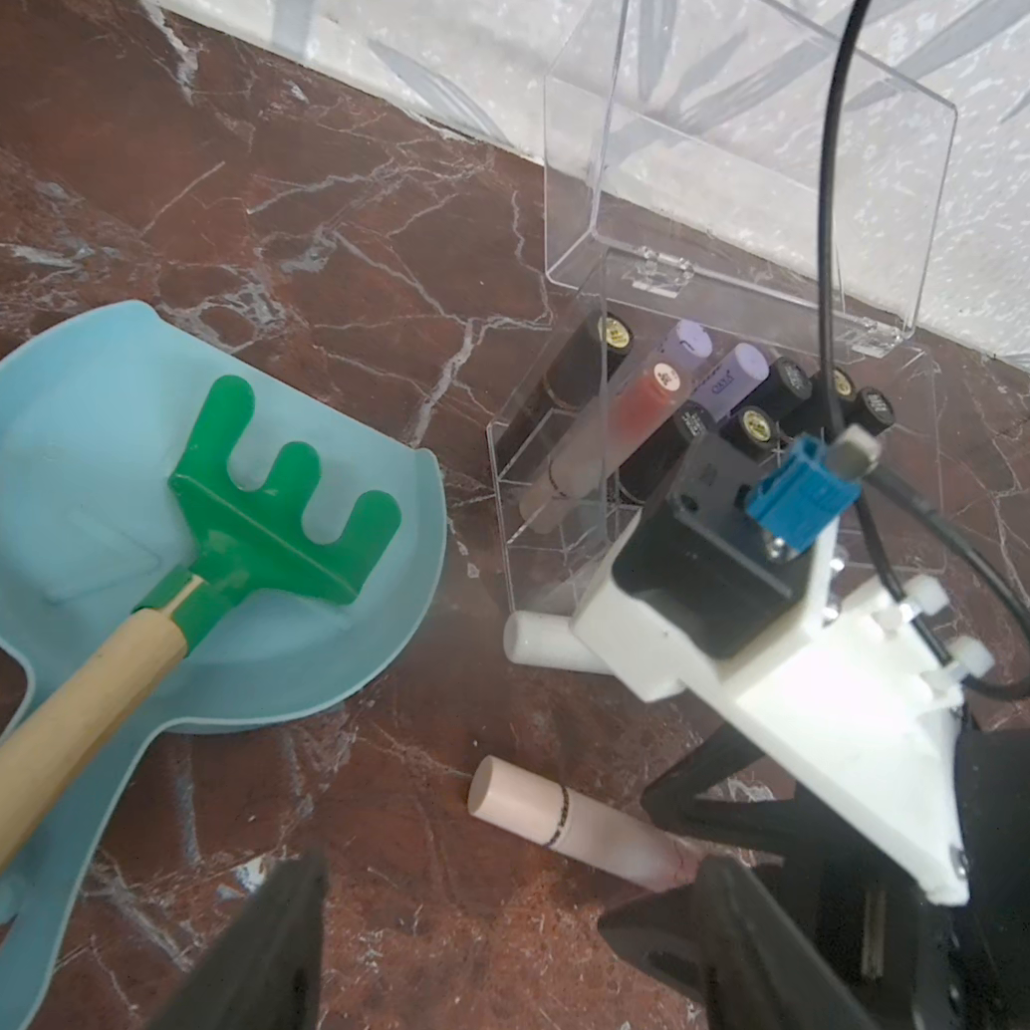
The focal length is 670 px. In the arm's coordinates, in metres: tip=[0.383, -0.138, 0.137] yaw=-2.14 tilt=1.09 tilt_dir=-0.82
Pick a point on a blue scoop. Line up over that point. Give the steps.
Blue scoop: at (20, 457)
Spot straight below the gripper: (319, 927)
Gap right in the image ≈ -0.112 m
Gap up in the image ≈ 0.117 m
Image right, in the arm's axes = (cos(yaw), sin(yaw)) = (cos(-2.14), sin(-2.14)) = (-0.539, -0.842)
Image up, in the arm's axes = (-sin(yaw), cos(yaw)) = (0.842, -0.539)
Move = gap right × image right + gap up × image up = -0.112 × (-0.539, -0.842) + 0.117 × (0.842, -0.539) = (0.159, 0.031) m
Target = tip + move = (0.383, -0.138) + (0.159, 0.031) = (0.542, -0.107) m
Length of the move = √(0.159² + 0.031²) = 0.162 m
Lined up before moving (within 0.02 m)? 0.162 ≥ 0.02, so no
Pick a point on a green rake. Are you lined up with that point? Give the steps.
Green rake: at (279, 509)
Spot straight below the gripper: (319, 927)
Gap right in the image ≈ -0.034 m
Gap up in the image ≈ 0.110 m
Image right, in the arm's axes = (cos(yaw), sin(yaw)) = (cos(-2.14), sin(-2.14)) = (-0.539, -0.842)
Image up, in the arm's axes = (-sin(yaw), cos(yaw)) = (0.842, -0.539)
Move = gap right × image right + gap up × image up = -0.034 × (-0.539, -0.842) + 0.110 × (0.842, -0.539) = (0.111, -0.031) m
Target = tip + move = (0.383, -0.138) + (0.111, -0.031) = (0.494, -0.169) m
Length of the move = √(0.111² + (-0.031)²) = 0.115 m
Lined up (within 0.02 m)? 0.115 ≥ 0.02, so no
